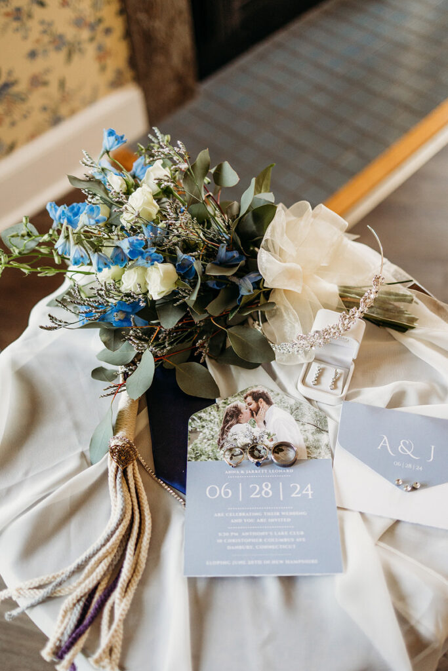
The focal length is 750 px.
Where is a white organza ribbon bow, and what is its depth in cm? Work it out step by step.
Location: (309, 268)
Opposite edges: (282, 362), (328, 208)
Size in pixels = sqrt((328 - 282)^2 + (362 - 208)^2) = 161 px
Actual size ≈ 14.7 cm
Distance from the camera = focal length * actual size / size in pixels = 750 * 14.7 / 161 = 68.5 cm
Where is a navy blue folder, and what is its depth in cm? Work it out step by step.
Location: (170, 426)
Opposite edges: (169, 369), (173, 486)
Size in pixels = sqrt((173 - 169)^2 + (486 - 369)^2) = 117 px
Actual size ≈ 10.6 cm
Distance from the camera = focal length * actual size / size in pixels = 750 * 10.6 / 117 = 67.9 cm
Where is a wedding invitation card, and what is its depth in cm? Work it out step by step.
Location: (260, 488)
Opposite edges: (252, 388), (266, 575)
Size in pixels = sqrt((266 - 252)^2 + (575 - 388)^2) = 188 px
Actual size ≈ 15.7 cm
Distance from the camera = focal length * actual size / size in pixels = 750 * 15.7 / 188 = 62.6 cm
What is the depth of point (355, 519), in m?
0.611
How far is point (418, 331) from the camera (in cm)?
71.4
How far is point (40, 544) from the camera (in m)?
0.615
